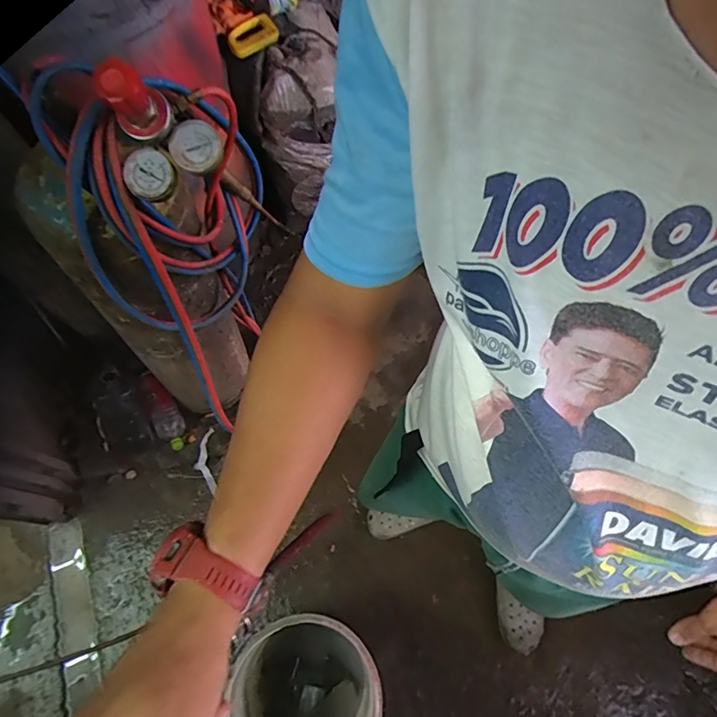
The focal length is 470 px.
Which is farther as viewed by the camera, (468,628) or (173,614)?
(468,628)

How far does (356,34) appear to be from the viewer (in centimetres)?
24.5

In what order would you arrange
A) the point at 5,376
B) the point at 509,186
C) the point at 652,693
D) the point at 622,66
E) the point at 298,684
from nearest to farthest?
the point at 622,66, the point at 509,186, the point at 298,684, the point at 652,693, the point at 5,376

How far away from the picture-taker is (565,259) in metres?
0.23

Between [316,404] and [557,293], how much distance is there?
0.624 ft

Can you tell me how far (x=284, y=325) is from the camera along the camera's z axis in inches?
14.17

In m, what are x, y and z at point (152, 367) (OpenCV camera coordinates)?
(-0.489, 0.022, 1.118)

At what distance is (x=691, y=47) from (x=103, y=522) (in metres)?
1.50

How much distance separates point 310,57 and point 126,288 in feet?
2.68

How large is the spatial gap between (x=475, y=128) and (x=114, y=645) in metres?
1.43

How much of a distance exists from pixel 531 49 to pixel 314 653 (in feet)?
4.05

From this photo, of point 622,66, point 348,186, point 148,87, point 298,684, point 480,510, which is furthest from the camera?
point 298,684

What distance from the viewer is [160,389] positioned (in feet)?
4.51

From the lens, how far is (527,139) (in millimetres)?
210

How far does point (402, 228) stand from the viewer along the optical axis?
0.945 ft

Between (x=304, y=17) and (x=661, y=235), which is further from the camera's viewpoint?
(x=304, y=17)

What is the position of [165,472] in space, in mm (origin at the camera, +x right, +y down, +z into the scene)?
(-549, 323, 1338)

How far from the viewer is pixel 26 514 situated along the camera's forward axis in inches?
44.83

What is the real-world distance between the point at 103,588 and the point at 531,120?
1.43 m

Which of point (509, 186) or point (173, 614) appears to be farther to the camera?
point (173, 614)

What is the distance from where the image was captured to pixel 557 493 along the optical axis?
32.9 centimetres

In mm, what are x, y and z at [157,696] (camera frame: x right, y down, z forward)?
(-110, 185, 258)

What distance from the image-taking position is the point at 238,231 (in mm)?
970
